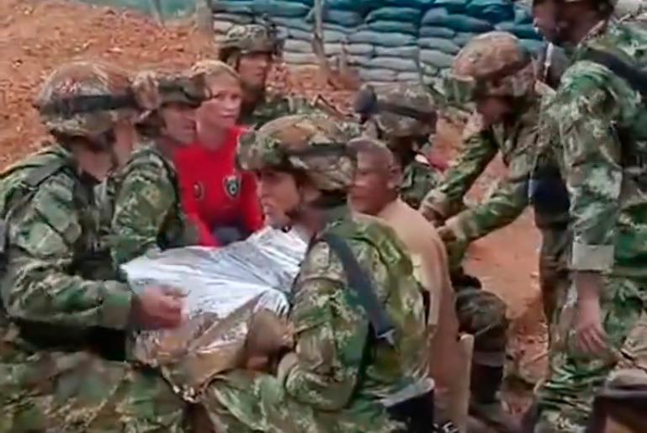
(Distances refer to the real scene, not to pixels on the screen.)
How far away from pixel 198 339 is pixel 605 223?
128 cm

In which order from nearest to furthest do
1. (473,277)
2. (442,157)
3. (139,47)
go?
(473,277) → (442,157) → (139,47)

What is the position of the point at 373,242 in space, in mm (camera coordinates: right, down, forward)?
(133, 69, 4223)

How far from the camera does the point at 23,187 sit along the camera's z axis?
466cm

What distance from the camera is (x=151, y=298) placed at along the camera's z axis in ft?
15.6

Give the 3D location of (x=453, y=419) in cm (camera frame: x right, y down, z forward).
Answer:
(42, 66, 521)

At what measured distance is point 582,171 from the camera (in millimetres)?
4645

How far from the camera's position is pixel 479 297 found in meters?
6.02

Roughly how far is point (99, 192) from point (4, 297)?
622mm

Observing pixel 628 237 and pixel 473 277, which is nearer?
pixel 628 237

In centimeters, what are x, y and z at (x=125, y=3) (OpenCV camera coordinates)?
(-154, -165, 1247)

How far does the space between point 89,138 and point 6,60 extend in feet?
25.3

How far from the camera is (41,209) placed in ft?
15.2

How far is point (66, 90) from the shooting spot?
4.78m

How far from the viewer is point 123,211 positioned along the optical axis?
534cm

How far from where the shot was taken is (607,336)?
4723 millimetres

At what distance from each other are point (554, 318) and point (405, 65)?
5.63 meters

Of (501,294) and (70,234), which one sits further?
(501,294)

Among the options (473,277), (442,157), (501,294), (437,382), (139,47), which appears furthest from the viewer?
(139,47)

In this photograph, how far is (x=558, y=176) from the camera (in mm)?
5348

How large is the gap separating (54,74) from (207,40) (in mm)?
7085

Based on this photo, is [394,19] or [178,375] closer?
[178,375]

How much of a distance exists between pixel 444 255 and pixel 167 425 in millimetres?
1048
